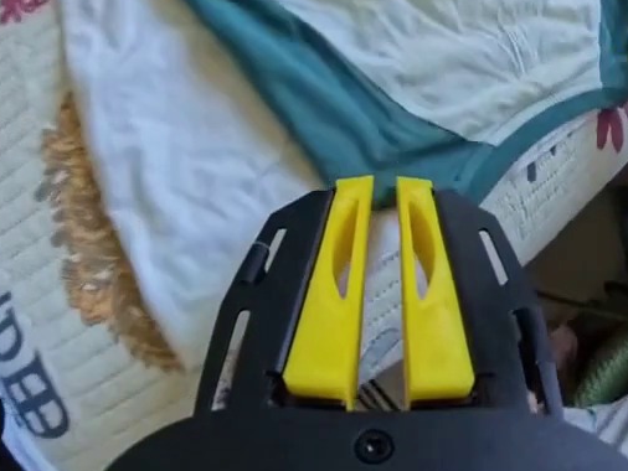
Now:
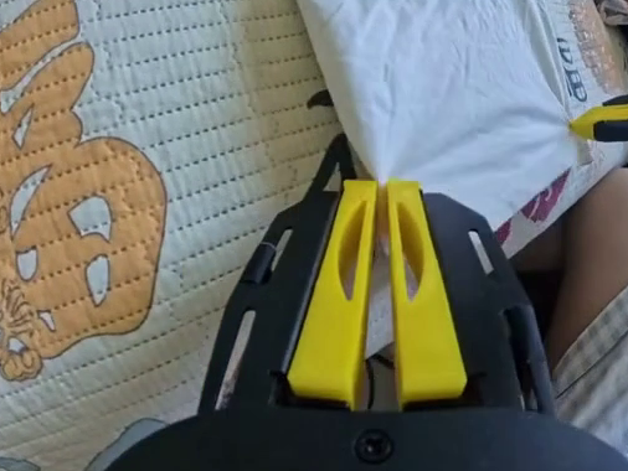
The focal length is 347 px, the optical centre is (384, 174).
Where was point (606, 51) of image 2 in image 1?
out of view
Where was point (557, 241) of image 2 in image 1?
out of view
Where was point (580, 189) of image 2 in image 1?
out of view
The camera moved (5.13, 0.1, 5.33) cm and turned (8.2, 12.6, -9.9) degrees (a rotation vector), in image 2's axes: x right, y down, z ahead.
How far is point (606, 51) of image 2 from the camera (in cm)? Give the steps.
Same point in image 1: out of view, so can't triangulate
Depth ≈ 50.2 cm
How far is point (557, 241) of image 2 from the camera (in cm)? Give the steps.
Same point in image 1: out of view, so can't triangulate
Depth ≈ 44.6 cm
